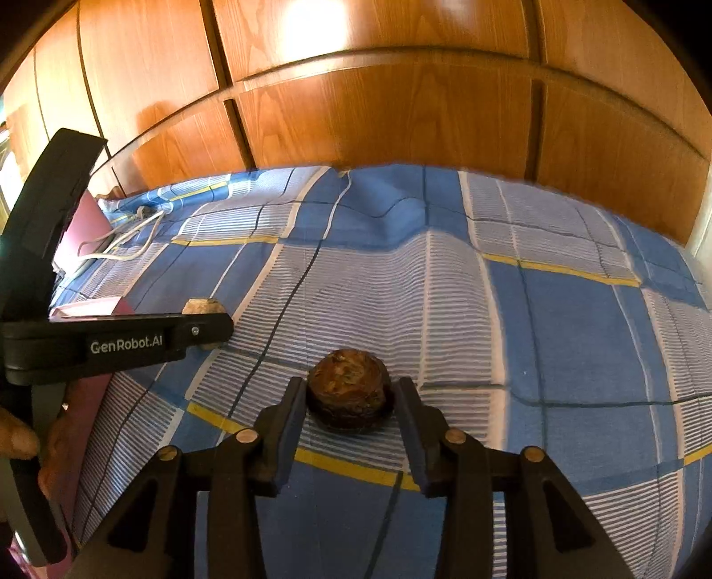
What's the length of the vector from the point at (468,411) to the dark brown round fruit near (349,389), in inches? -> 2.1 inches
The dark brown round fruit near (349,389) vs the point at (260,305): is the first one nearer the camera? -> yep
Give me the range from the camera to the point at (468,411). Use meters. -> 0.105 meters
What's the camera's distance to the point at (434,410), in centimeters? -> 9.2 centimeters
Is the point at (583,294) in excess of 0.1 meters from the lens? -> yep
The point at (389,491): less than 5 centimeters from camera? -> nope
